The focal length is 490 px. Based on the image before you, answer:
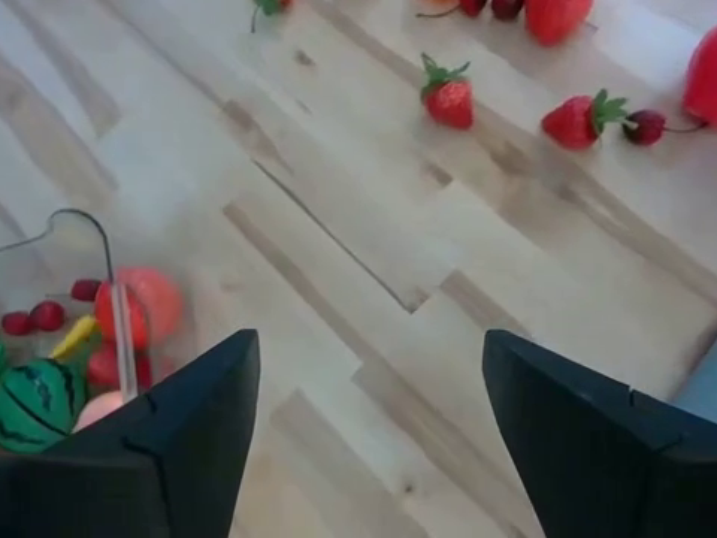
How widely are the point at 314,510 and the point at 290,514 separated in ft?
0.053

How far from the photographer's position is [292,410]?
32.4 centimetres

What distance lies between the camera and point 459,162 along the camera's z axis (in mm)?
339

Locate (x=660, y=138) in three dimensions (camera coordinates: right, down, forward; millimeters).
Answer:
(195, -85, 320)

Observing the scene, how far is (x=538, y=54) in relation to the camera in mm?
345

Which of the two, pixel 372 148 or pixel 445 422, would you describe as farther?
pixel 372 148

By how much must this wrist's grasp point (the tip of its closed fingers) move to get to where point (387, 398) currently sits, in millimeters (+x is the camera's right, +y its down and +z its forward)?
(13, 65, 206)

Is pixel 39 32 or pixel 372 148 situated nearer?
pixel 372 148

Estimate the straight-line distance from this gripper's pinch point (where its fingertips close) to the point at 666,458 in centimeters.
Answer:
6.0

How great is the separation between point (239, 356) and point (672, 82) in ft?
1.176

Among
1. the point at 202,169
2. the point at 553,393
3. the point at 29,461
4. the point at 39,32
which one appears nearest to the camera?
the point at 29,461

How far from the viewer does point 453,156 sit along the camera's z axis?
341 mm

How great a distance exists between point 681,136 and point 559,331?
0.490ft

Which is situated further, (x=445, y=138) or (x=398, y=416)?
(x=445, y=138)

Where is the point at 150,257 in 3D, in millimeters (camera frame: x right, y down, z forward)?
(-159, -9, 364)

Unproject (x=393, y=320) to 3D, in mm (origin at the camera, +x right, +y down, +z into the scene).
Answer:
(23, 34, 325)

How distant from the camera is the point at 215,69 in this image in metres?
0.389

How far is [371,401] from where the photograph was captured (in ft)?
1.039

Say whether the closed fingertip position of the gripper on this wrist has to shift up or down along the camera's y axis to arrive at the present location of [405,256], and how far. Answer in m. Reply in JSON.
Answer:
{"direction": "up", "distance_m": 0.026}

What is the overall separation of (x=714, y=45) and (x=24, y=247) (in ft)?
1.645

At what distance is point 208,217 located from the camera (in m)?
0.363

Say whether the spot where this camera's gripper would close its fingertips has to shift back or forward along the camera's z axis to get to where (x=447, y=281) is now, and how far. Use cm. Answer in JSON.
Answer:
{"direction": "forward", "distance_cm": 21.4}

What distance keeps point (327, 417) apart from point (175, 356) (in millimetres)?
119

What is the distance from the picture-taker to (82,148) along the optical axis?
1.298ft

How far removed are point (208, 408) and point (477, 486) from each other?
268 mm

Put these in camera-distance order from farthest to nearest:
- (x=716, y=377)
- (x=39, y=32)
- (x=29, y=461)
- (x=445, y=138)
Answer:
(x=39, y=32)
(x=445, y=138)
(x=716, y=377)
(x=29, y=461)

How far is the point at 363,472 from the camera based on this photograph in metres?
0.308
